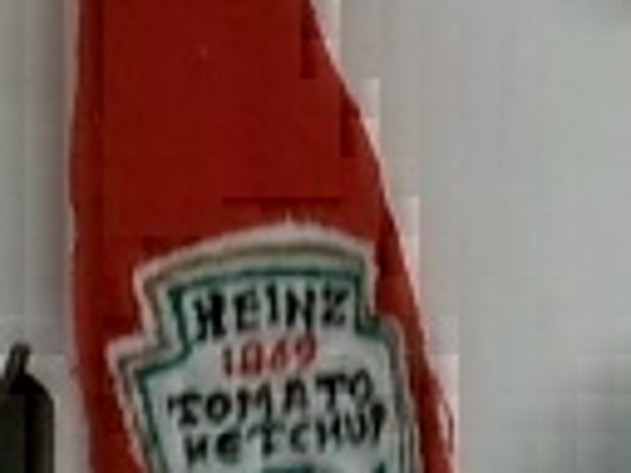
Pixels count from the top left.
- the point at column 525, row 263 camera distance: 32.7 centimetres
- depth reading for the point at column 470, row 204: 32.7 centimetres
- closest to lens, the point at column 22, row 426 or the point at column 189, row 81: the point at column 22, row 426
- distance from camera to the point at column 569, row 7: 33.3 centimetres
- measured depth of the point at column 145, row 194: 27.8 centimetres
